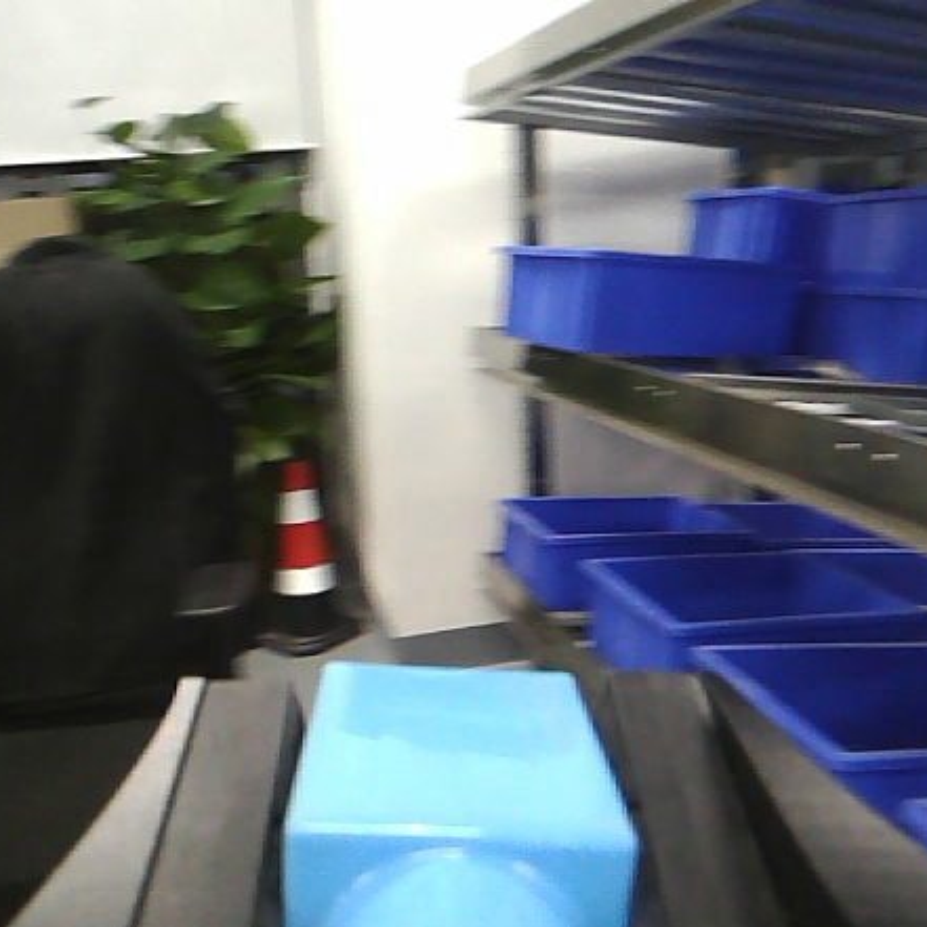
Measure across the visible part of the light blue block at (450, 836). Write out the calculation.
Actual size: about 2.9 cm
Opposite edges: (284, 836), (633, 836)
Size in pixels = 633 - 284 = 349 px
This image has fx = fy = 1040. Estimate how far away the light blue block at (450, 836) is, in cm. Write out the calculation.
Distance from the camera = focal length * actual size / size in pixels = 1040 * 2.9 / 349 = 8.6 cm
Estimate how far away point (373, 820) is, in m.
0.087
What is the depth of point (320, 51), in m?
2.577
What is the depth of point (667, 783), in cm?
9.3
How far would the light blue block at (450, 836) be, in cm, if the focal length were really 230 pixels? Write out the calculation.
Distance from the camera = focal length * actual size / size in pixels = 230 * 2.9 / 349 = 1.9 cm
